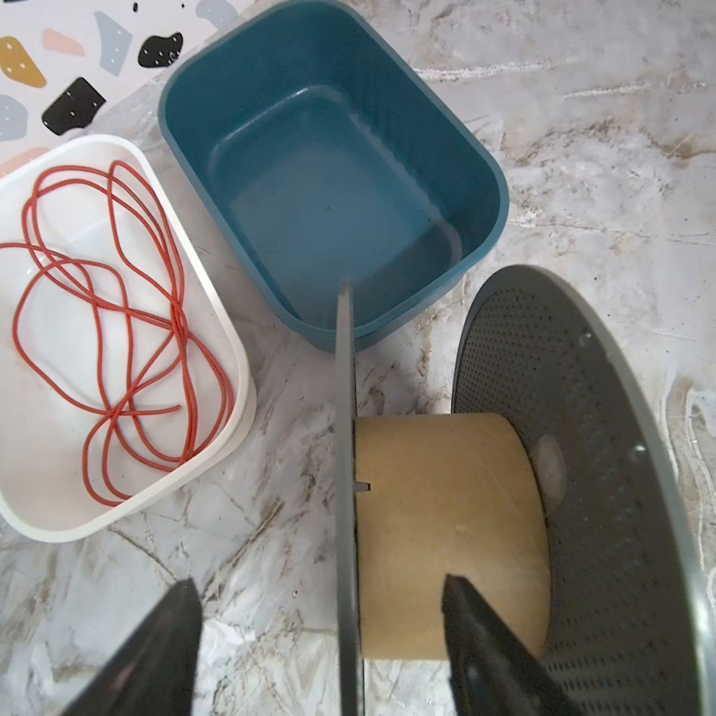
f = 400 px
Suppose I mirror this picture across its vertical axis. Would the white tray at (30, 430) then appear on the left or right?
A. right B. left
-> A. right
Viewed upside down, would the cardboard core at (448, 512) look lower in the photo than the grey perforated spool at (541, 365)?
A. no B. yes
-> A. no
